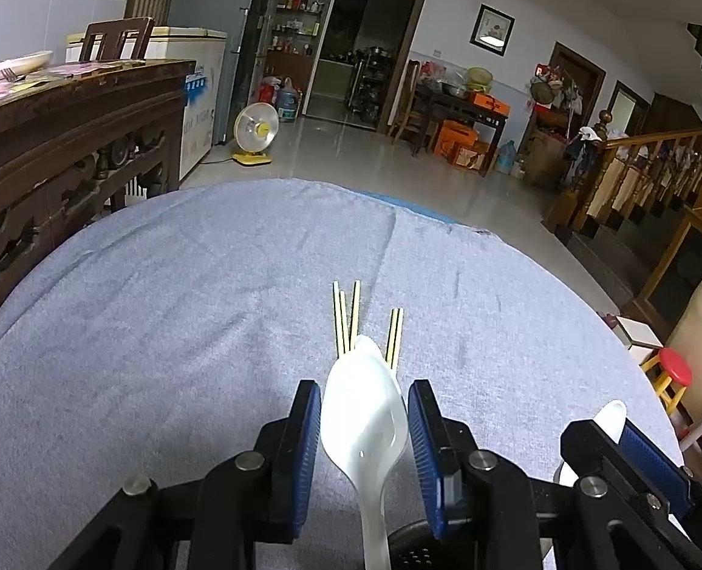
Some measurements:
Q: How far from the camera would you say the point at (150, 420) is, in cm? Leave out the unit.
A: 24.4
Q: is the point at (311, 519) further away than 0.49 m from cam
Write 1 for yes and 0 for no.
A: 0
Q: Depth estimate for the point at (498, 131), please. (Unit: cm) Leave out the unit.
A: 359.7
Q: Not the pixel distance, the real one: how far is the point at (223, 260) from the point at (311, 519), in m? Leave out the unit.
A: 0.317
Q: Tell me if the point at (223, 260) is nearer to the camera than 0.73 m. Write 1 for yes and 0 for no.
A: 1
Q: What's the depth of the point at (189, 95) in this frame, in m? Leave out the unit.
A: 1.656
